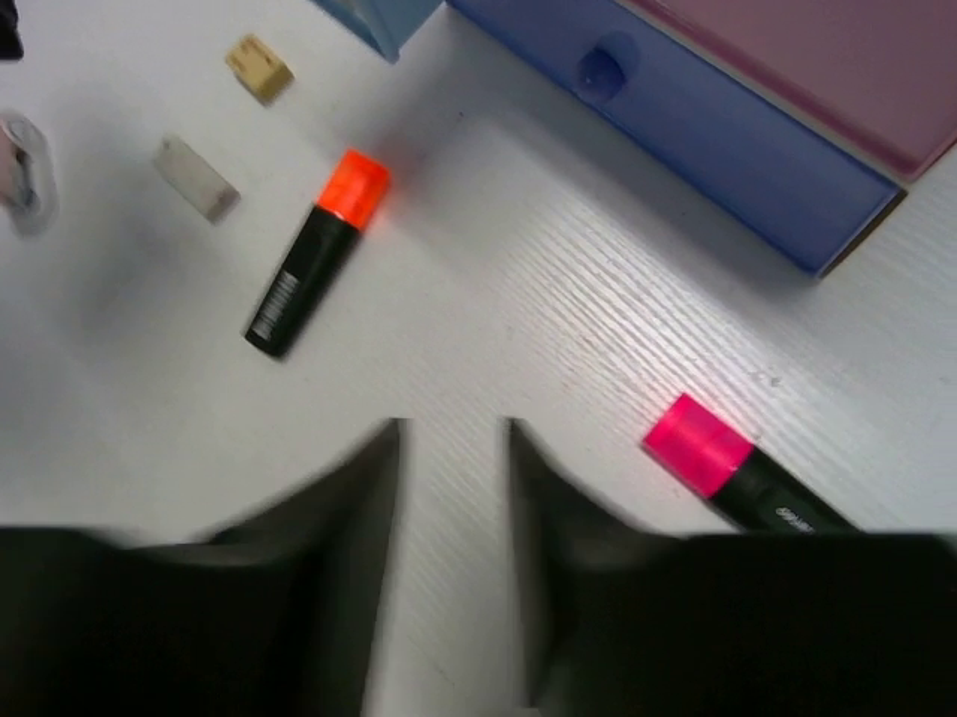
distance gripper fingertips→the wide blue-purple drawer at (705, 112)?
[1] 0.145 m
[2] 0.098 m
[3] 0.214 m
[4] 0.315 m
[1]
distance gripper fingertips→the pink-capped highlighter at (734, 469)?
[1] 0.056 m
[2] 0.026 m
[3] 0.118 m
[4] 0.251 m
[3]
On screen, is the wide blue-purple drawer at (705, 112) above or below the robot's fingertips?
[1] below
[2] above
[2]
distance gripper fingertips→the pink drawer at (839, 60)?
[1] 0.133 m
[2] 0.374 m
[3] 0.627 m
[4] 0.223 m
[1]
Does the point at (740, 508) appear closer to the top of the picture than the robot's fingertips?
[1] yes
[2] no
[2]
